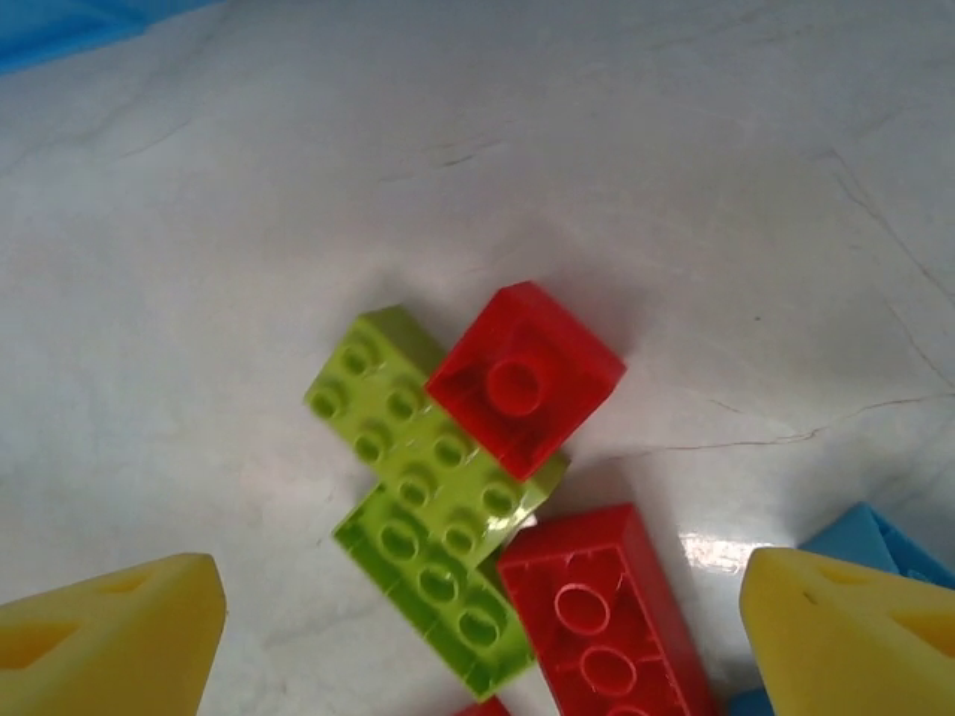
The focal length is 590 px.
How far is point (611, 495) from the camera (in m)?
0.149
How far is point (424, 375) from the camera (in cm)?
14.2
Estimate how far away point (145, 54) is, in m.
0.178
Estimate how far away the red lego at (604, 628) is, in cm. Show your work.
Real size ≈ 3.6 cm
Opposite edges: (537, 657), (674, 599)
Size in pixels = √((674 − 537)² + (657 − 599)²) = 149 px
Distance = focal length × real size ÷ size in pixels = 590 × 3.6 ÷ 149 = 14.3 cm
